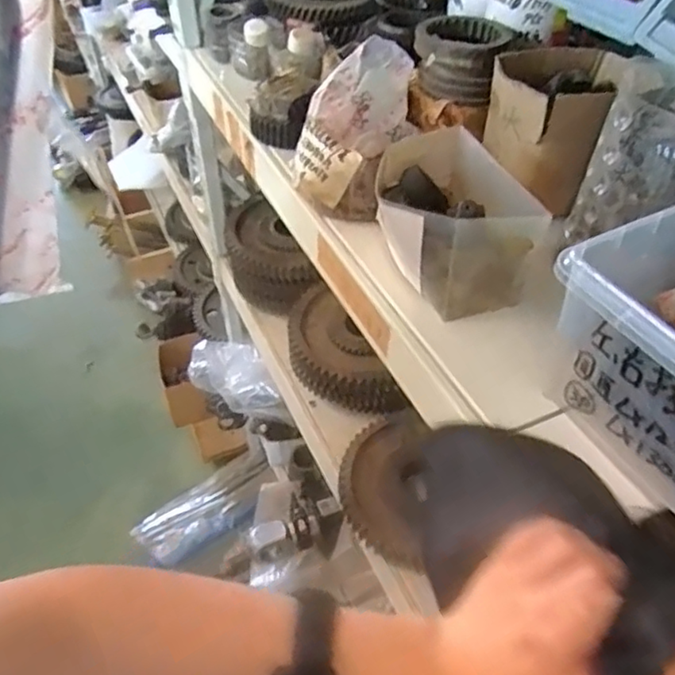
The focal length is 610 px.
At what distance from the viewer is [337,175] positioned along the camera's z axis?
0.539 m

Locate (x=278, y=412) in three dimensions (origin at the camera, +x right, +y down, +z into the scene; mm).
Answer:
(-110, 140, 1141)

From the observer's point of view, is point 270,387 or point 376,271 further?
point 270,387

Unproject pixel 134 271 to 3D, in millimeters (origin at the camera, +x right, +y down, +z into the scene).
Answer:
(-637, -208, 1923)

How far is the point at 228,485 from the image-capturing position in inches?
60.03

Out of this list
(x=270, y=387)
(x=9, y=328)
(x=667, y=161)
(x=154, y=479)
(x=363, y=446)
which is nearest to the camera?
(x=667, y=161)

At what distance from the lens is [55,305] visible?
2072 mm

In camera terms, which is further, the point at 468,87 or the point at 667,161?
the point at 468,87

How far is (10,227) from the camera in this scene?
1.353 ft

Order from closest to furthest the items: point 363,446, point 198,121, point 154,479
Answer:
1. point 363,446
2. point 198,121
3. point 154,479

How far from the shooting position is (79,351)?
2029mm

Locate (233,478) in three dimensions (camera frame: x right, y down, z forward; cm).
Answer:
(-26.2, 35.3, 153.7)

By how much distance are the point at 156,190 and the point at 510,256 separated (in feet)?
5.283

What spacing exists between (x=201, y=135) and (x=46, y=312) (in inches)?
55.88

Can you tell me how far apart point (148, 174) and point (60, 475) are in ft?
3.201

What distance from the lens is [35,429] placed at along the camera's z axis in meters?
1.984

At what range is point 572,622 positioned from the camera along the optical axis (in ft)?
1.021

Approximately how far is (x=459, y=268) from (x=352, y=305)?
107 millimetres

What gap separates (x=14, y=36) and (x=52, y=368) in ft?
6.411

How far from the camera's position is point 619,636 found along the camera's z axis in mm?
296

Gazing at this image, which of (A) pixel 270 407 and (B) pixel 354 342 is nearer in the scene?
(B) pixel 354 342

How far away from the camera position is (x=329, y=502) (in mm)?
1058

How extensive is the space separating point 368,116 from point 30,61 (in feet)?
1.023
